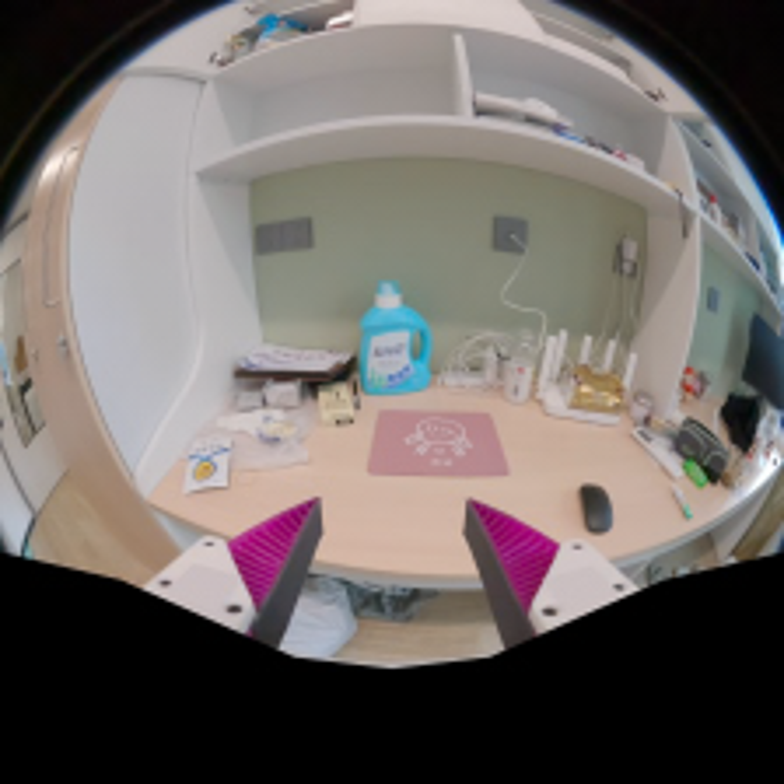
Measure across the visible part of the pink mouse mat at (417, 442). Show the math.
Actual size ≈ 25.9 cm
Edge pixels: (372, 442), (498, 442)
Apparent size = 498 - 372 = 126 px
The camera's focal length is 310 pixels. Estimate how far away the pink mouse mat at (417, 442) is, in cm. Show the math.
Depth = focal length · actual size / apparent size = 310 · 25.9 / 126 = 63.7 cm
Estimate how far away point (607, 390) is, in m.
0.609
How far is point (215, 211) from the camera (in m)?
0.542
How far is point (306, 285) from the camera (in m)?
0.792
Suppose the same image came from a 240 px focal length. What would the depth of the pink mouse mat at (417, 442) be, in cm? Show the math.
Depth = focal length · actual size / apparent size = 240 · 25.9 / 126 = 49.3 cm
